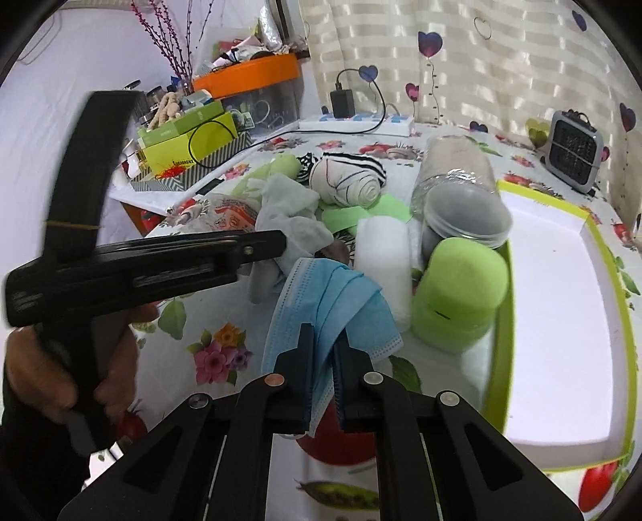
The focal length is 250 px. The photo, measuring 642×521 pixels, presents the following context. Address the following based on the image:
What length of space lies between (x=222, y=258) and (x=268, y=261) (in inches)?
2.68

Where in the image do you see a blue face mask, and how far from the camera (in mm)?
(333, 305), 130 mm

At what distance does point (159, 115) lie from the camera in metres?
0.612

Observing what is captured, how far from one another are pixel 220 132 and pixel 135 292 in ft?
1.806

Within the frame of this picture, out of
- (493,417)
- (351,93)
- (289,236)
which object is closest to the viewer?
(493,417)

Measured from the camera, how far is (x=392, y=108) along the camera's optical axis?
0.496 metres

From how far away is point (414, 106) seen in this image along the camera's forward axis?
1.536 ft

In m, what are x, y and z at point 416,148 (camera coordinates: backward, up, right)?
(-0.368, 0.210, 0.169)

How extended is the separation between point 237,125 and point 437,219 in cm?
63.7

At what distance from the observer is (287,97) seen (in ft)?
1.906

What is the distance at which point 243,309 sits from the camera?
7.93 inches

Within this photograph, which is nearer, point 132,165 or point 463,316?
point 463,316

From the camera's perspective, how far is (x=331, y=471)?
10.8cm

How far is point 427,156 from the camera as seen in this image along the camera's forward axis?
0.233m

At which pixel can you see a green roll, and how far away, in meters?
(462,297), 0.108 meters

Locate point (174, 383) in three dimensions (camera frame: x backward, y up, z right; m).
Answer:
(-0.160, -0.094, -0.118)

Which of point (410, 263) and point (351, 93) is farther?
point (351, 93)

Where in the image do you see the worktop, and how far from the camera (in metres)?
(225,321), 0.196 metres

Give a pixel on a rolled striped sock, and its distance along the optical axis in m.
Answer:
[349,184], 0.230 m

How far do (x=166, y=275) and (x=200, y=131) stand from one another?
507 mm

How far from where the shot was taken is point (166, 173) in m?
0.495
